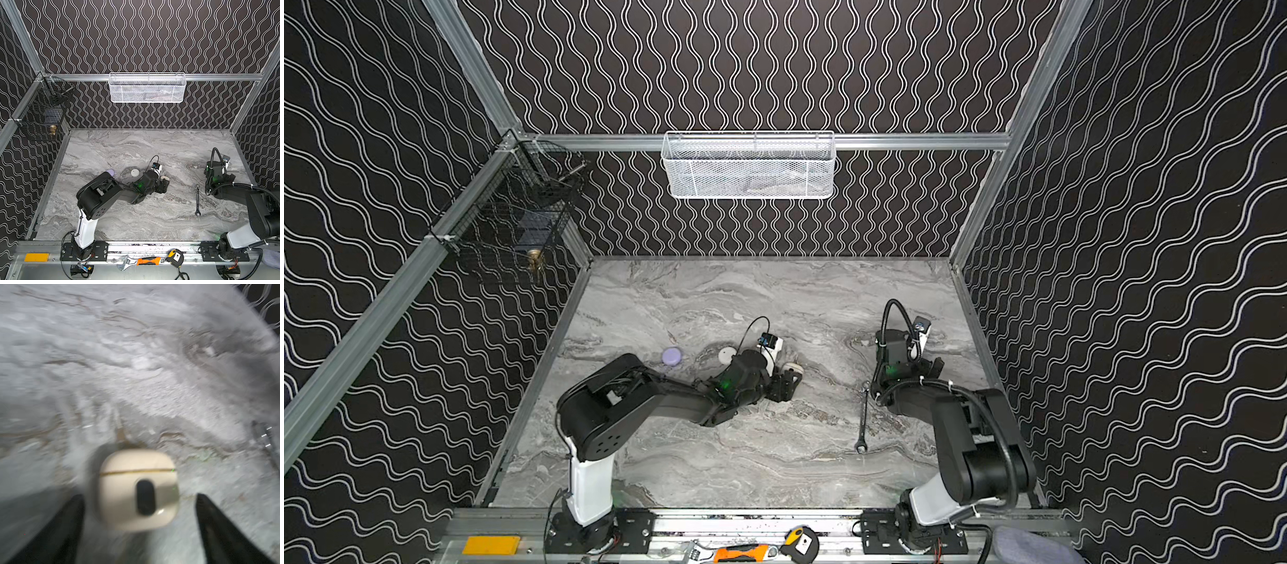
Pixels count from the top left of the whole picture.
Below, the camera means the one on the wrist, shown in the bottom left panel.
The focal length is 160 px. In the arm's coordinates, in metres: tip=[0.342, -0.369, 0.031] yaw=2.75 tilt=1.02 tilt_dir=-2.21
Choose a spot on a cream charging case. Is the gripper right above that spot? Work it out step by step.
Cream charging case: pixel (138, 478)
Going straight down, the gripper lands at: (139, 505)
Error right in the picture ≈ -0.004 m
Error up in the picture ≈ 0.013 m
Picture right, in the arm's axes = (cos(yaw), sin(yaw)) = (cos(2.75), sin(2.75)) = (-0.924, 0.382)
Picture up, in the arm's axes = (-sin(yaw), cos(yaw)) = (-0.382, -0.924)
Move = error right × picture right + error up × picture up = -0.004 × (-0.924, 0.382) + 0.013 × (-0.382, -0.924) = (-0.001, -0.014) m
New position = tip + move = (0.342, -0.369) + (-0.001, -0.014) = (0.341, -0.383) m
Length of the move = √((-0.001)² + (-0.014)²) = 0.014 m
Lined up (within 0.02 m)? 0.014 < 0.02, so yes
